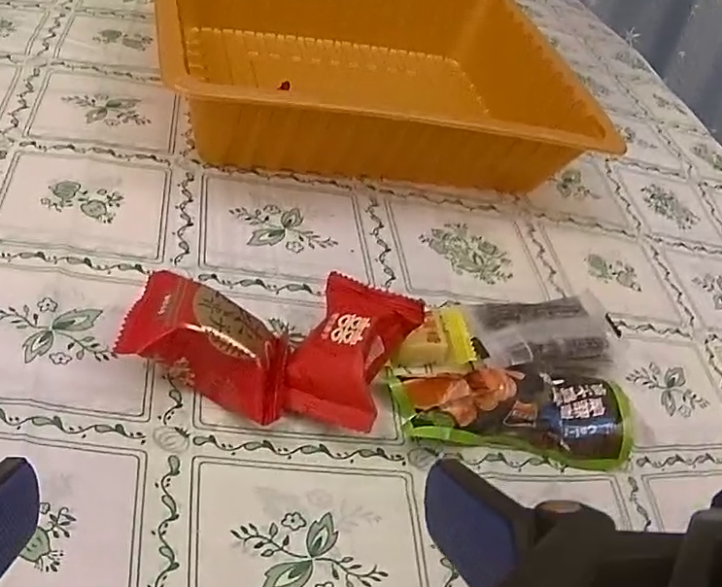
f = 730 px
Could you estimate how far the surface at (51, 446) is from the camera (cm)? 23.8 centimetres.
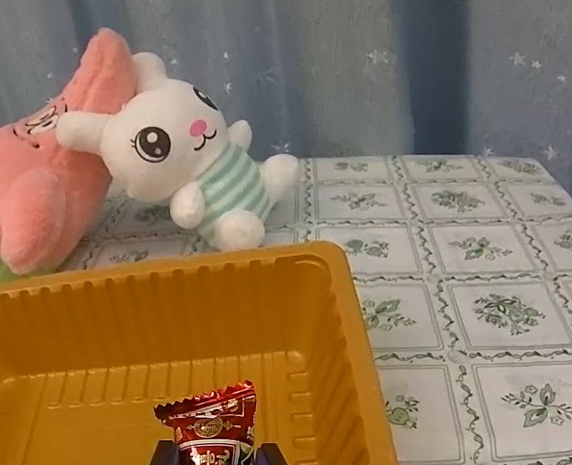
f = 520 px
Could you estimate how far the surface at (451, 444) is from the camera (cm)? 27.3 centimetres.
